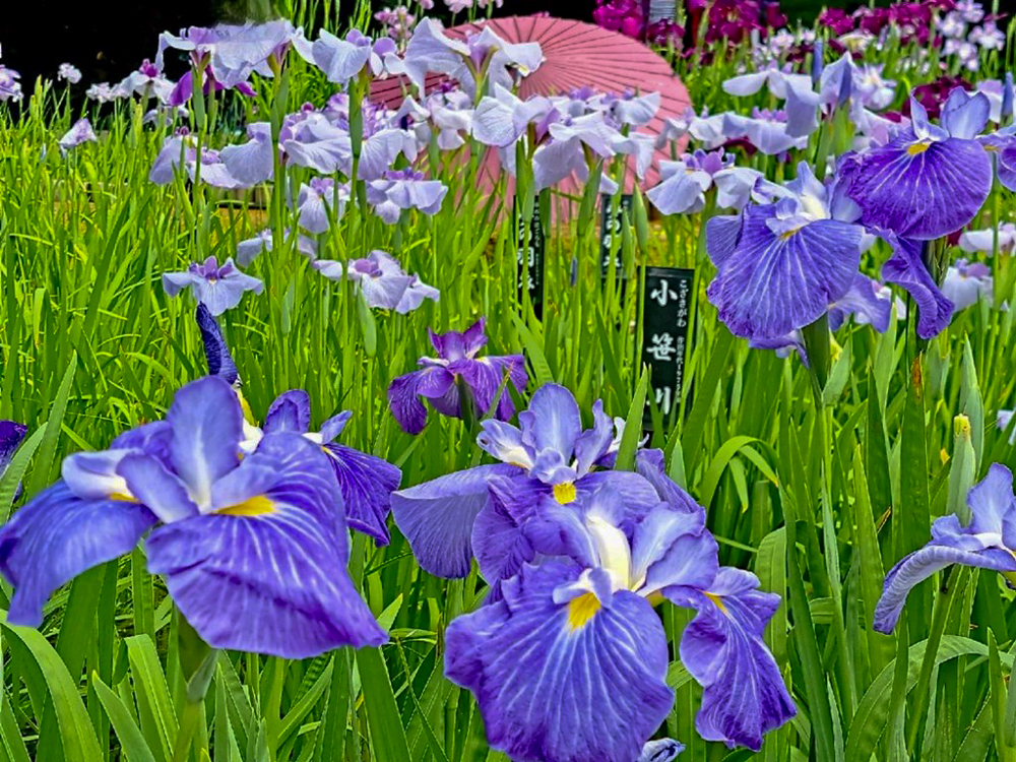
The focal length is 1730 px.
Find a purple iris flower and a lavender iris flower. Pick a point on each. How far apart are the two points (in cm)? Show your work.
Purple iris flower: pixel (616, 637), depth ≈ 73.2 cm
Lavender iris flower: pixel (781, 259), depth ≈ 100.7 cm
Offset across the image ≈ 21.2 cm
Depth offset = 100.7 − 73.2 = 27.5 cm
Total distance = √(offset across the image² + depth offset²) = √(21.2² + 27.5²) = 34.7 cm
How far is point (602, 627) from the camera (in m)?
0.73
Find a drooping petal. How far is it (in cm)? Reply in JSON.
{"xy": [267, 559], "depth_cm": 68.2}
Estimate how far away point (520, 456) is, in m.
0.88
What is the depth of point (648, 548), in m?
0.78
